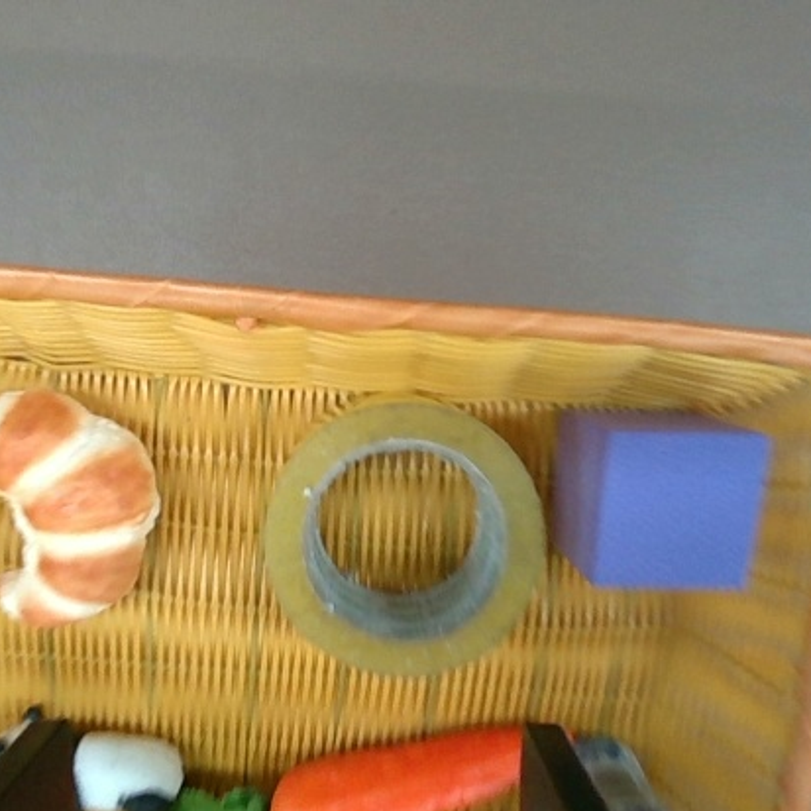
Query: Identify the one nearer the gripper fingertips: the basket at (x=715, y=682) or the tape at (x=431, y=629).
Result: the tape
